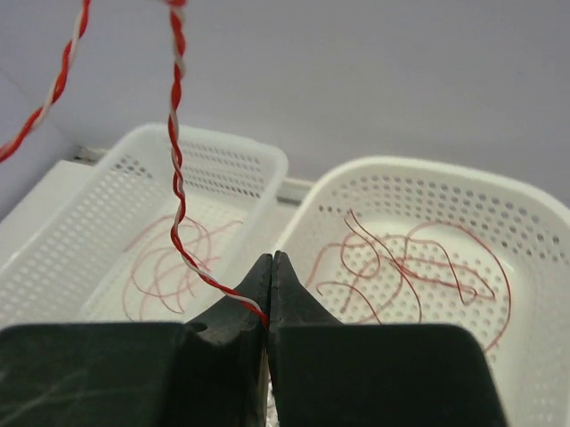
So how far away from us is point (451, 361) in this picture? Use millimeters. About 32 mm from the camera.
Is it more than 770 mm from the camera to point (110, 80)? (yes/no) No.
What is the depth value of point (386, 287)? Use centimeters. 36.5 cm or so.
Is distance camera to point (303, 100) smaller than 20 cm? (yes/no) No.
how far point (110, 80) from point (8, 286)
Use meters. Looks like 0.287 m.
